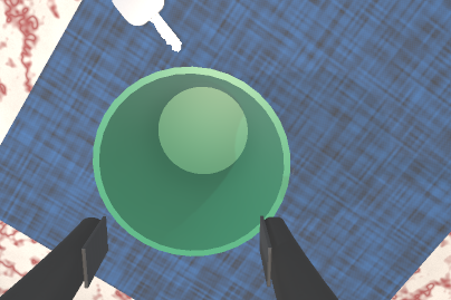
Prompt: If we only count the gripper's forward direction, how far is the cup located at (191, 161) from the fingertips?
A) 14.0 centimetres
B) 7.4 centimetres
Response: A

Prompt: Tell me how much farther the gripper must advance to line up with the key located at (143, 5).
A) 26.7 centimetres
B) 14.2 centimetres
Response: B

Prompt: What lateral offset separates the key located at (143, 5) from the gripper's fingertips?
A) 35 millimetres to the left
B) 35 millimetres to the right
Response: A

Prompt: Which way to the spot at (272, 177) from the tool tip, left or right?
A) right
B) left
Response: A

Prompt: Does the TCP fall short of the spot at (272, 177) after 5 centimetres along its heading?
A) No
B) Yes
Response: B

